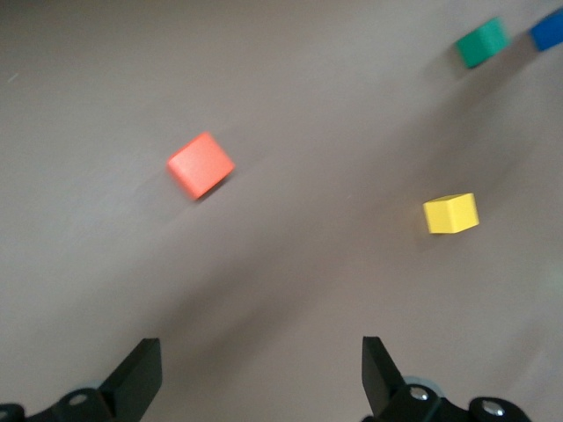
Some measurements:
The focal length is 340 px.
The spot at (450, 287) further away than the spot at (49, 116)? Write 1 for yes and 0 for no. Answer: 1
Of the two, the spot at (378, 390) and the spot at (104, 64), which is closest to the camera? Answer: The spot at (378, 390) is the nearer one.
What's the spatial distance between the spot at (289, 221) and the spot at (450, 287)? Answer: Roughly 289 mm.
does the spot at (353, 240) exceed 200 mm in distance from the camera
Write 1 for yes and 0 for no. Answer: 1
how far is the spot at (49, 116) from the spot at (104, 64) in real life Answer: Looks like 78 mm.
How far from the camera would you say the spot at (171, 244) is? Answer: Looks like 378 mm.
